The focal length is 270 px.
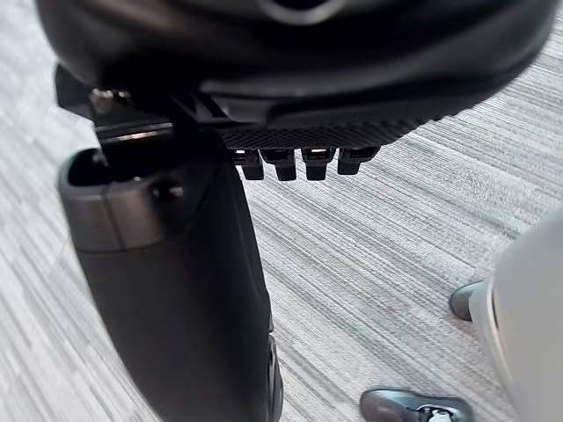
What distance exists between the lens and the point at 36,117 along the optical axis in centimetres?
106.5

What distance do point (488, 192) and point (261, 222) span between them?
0.49 meters

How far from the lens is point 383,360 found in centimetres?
52.9

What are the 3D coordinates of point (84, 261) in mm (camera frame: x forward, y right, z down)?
(52, -40, 9)

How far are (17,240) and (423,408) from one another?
54.56 inches

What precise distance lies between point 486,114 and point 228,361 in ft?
2.25

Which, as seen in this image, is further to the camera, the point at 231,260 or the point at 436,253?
the point at 436,253

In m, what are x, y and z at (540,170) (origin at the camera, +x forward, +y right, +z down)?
(0.500, 0.483, -0.085)

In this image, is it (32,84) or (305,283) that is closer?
(305,283)

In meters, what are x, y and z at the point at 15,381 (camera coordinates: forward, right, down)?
(0.880, -0.942, 0.581)

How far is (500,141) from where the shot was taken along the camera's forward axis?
53.0cm

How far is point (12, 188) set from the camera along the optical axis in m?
1.05

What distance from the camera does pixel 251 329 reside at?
72 mm

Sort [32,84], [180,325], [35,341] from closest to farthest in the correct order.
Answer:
[180,325], [35,341], [32,84]

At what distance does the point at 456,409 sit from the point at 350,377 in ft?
0.61

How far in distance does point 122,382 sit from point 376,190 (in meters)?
0.84

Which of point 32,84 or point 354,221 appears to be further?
point 32,84

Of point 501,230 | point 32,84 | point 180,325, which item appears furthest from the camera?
point 32,84

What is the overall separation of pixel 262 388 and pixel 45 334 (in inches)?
45.27

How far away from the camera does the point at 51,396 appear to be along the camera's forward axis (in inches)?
31.71

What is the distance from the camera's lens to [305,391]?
0.57 m

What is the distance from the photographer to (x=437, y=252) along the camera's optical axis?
0.53 meters

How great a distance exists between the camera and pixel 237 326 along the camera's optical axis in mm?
67
